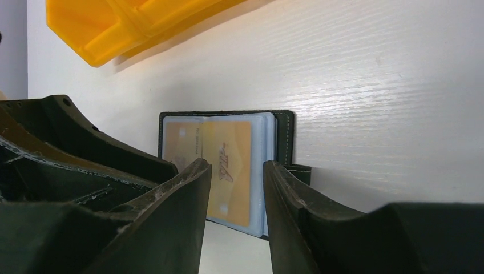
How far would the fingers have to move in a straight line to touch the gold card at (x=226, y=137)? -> About 6.9 cm.
